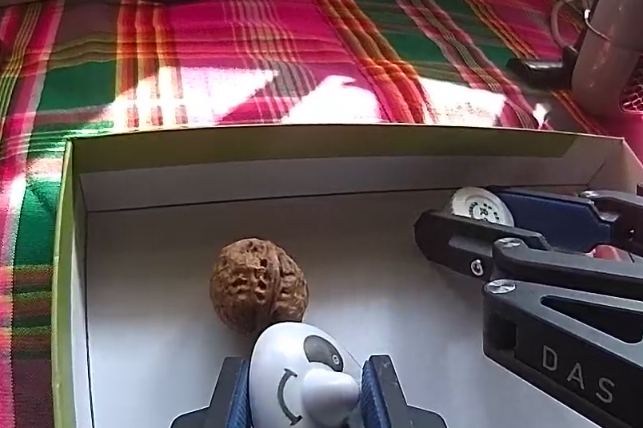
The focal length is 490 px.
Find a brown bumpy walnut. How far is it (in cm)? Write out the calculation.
Position in the image: (259, 284)
Edge pixels: (211, 300), (301, 269)
Apparent size = √((301 − 211)² + (300 − 269)²) = 95 px
Actual size ≈ 2.7 cm
Depth = focal length × actual size ÷ apparent size = 490 × 2.7 ÷ 95 = 13.9 cm
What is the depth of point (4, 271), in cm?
14.1
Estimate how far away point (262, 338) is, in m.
0.122
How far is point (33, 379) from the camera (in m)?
0.124
